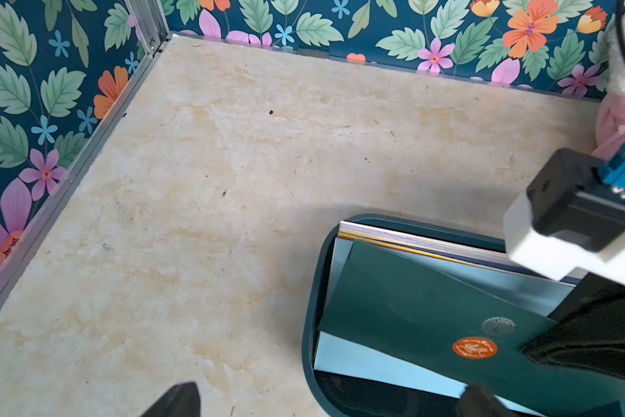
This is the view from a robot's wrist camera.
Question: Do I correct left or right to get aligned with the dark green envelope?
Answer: Right

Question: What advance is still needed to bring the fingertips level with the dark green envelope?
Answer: 100 millimetres

